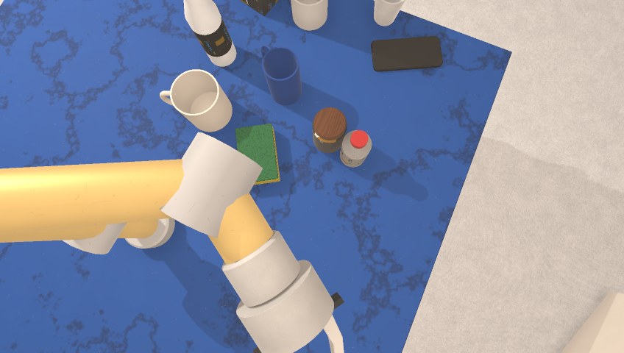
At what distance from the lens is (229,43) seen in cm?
67.4

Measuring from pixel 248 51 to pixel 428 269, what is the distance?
591mm

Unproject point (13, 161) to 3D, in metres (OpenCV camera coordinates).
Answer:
(-0.626, -0.032, 0.690)

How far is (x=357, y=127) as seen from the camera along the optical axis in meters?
0.690

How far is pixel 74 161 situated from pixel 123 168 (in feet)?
1.752

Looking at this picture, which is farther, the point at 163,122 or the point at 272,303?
the point at 163,122

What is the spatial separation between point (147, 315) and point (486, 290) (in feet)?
3.702

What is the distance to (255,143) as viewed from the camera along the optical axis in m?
0.650

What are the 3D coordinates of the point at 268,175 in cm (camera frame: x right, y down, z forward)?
(-8.4, -0.2, 63.8)

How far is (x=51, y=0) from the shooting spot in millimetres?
758

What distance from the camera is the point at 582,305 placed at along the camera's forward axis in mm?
1195

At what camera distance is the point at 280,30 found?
73.4 cm

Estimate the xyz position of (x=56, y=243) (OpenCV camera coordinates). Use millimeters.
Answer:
(-511, 135, 658)

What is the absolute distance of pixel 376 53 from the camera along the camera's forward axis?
71.1 cm

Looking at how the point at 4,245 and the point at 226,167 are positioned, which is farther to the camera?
the point at 4,245

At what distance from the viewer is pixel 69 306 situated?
635mm

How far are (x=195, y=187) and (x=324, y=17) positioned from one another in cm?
57.5

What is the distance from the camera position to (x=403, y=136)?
684 mm

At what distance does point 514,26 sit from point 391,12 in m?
1.049

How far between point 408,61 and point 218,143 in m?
0.556
